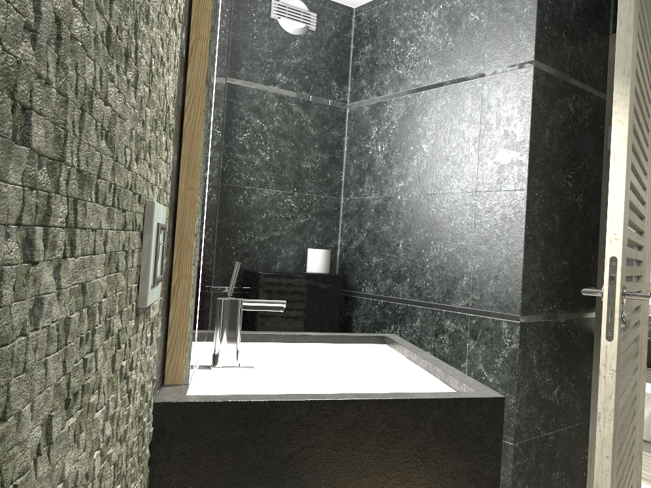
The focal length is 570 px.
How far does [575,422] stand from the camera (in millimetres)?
2665

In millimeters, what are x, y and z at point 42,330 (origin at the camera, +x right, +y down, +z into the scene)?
(-170, 53, 380)

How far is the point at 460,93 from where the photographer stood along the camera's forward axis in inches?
108

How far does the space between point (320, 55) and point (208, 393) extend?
8.77 feet

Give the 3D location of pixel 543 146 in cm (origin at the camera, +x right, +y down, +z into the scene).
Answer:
(97, -44, 244)

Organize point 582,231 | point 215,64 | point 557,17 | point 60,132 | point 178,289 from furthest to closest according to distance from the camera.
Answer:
1. point 582,231
2. point 557,17
3. point 215,64
4. point 178,289
5. point 60,132

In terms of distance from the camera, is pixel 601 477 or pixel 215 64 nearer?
pixel 215 64

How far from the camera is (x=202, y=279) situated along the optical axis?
4.16ft

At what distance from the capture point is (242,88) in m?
3.20

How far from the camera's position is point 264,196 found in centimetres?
327

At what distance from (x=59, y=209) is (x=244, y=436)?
0.68 metres

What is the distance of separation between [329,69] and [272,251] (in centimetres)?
113

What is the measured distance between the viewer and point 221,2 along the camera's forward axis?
123cm

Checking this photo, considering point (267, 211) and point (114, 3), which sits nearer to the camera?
point (114, 3)

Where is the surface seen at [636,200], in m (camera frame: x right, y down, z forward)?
(1.18, -0.17, 2.02)

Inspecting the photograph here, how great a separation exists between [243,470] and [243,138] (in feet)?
8.01

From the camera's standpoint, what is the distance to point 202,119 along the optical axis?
1.09 m

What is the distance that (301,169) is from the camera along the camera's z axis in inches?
132

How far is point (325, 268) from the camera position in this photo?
324 cm

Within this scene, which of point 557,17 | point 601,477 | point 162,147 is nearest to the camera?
point 162,147

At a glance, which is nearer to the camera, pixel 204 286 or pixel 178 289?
pixel 178 289

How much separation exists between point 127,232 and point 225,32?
1.03m

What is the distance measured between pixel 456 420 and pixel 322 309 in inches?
84.6
